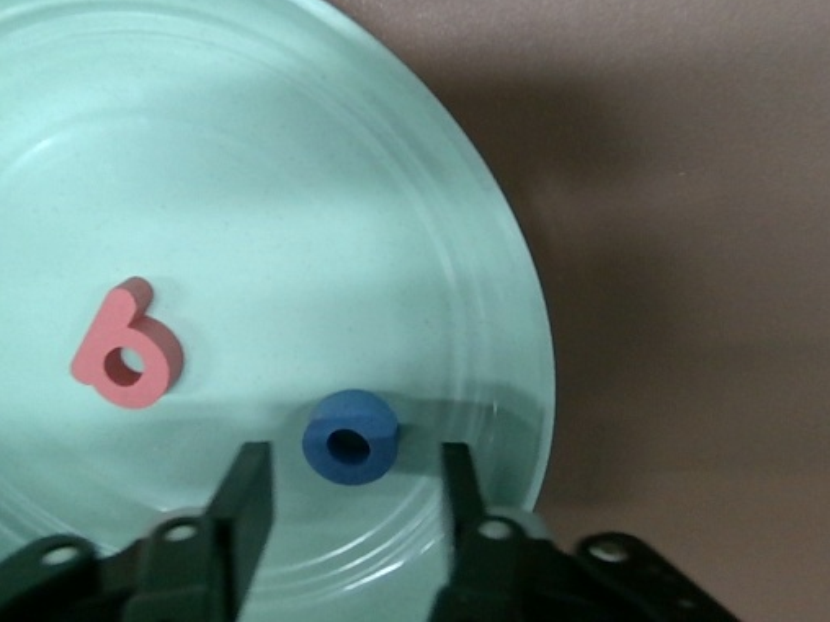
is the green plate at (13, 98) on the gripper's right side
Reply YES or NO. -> NO
